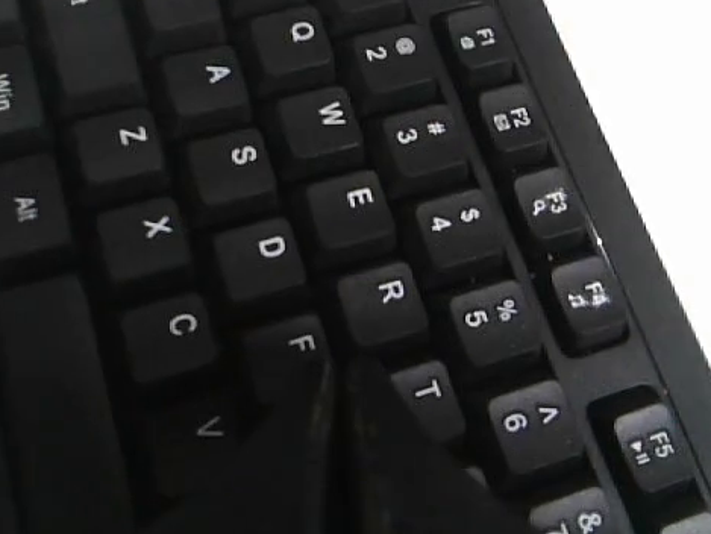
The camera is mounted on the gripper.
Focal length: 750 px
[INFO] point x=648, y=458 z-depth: 0.133 meters
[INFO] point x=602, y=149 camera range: 0.154 meters
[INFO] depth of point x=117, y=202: 0.136 meters
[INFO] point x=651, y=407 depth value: 0.136 meters
